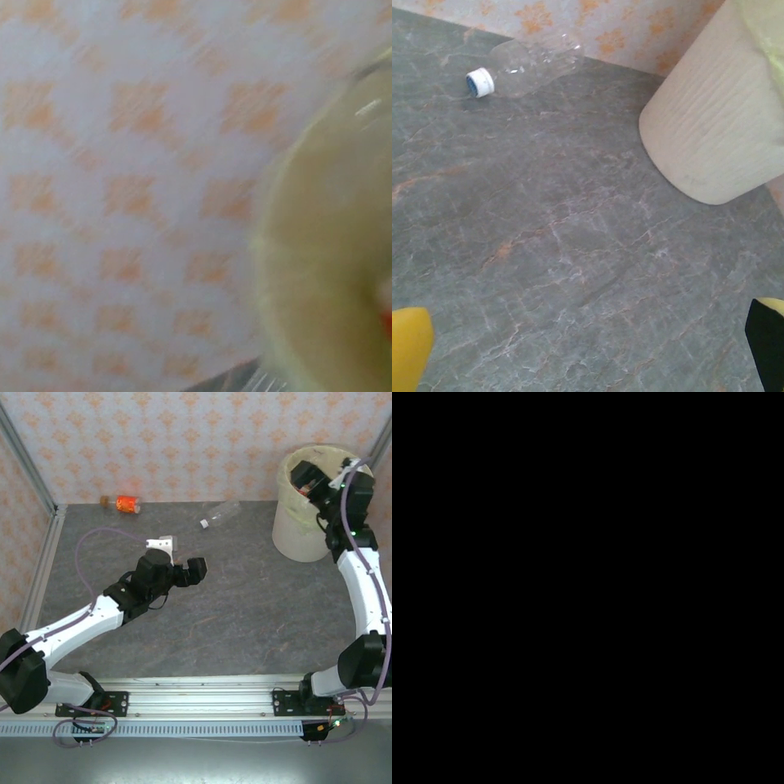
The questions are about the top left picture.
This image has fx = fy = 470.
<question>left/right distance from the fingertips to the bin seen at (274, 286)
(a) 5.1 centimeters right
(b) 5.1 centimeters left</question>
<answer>(a) 5.1 centimeters right</answer>
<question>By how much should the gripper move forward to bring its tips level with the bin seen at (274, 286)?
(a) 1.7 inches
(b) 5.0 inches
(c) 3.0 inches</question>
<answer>(b) 5.0 inches</answer>
